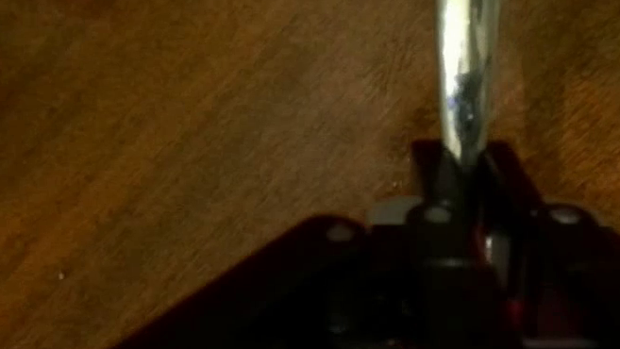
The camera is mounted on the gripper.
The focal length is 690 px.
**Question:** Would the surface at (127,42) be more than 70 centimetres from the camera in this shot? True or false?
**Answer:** false

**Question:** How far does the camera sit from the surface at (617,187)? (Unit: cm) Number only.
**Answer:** 28.6

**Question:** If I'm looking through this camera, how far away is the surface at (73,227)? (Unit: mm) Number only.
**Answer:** 327

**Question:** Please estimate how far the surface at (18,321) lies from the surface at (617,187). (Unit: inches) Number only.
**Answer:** 10.8

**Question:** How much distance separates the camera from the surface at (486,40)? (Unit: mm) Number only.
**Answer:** 142

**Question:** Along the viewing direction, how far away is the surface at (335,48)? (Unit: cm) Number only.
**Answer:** 30.1

